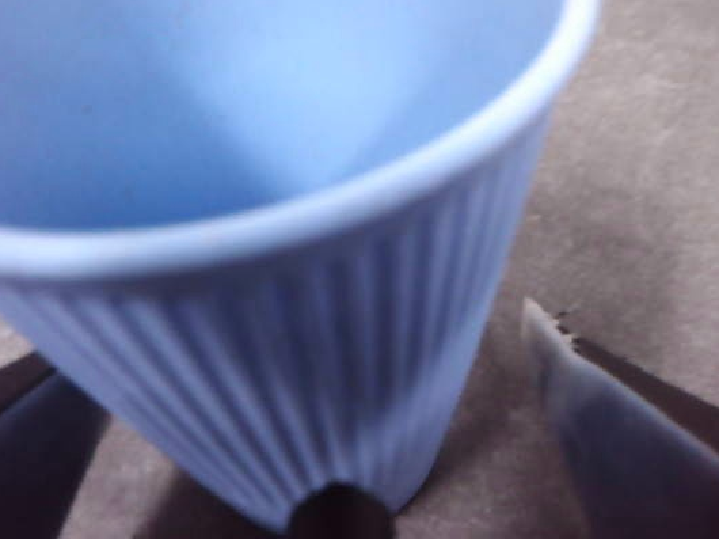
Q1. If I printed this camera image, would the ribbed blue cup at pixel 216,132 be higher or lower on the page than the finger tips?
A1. higher

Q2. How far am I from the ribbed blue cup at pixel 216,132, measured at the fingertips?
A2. 49mm

